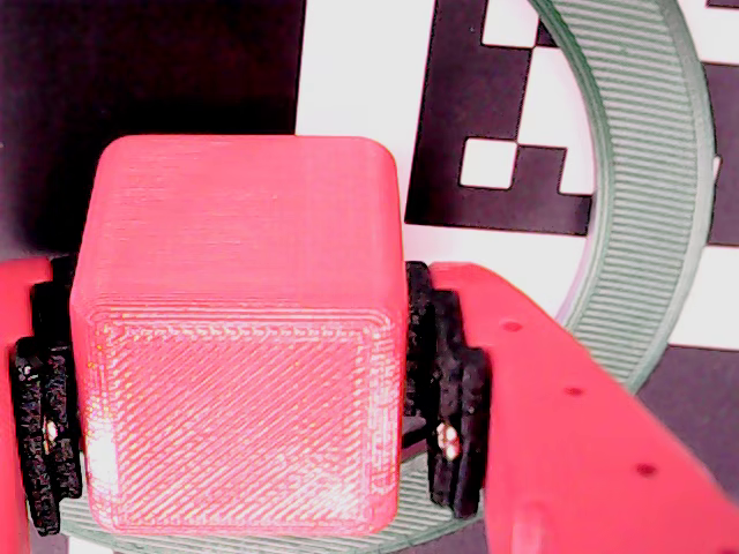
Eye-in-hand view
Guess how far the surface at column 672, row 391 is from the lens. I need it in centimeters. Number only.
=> 9.2
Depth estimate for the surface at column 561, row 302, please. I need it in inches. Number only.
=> 3.5
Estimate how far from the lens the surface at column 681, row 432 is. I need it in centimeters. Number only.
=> 9.4
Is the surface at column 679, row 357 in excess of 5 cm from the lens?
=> yes
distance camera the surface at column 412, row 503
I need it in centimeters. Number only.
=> 9.5
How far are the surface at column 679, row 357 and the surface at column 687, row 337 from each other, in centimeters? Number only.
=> 0.3
